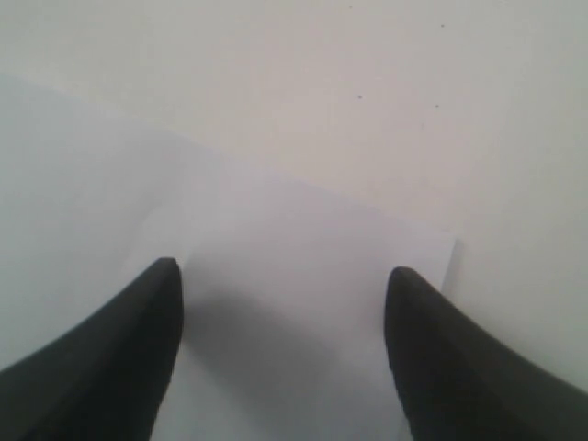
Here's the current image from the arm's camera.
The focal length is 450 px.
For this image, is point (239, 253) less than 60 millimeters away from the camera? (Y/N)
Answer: N.
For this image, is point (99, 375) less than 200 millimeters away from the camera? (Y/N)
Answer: Y.
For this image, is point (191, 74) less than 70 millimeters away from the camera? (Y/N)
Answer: N.
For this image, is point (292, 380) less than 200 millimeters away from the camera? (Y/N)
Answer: Y.
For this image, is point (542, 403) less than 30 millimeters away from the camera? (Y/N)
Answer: N.
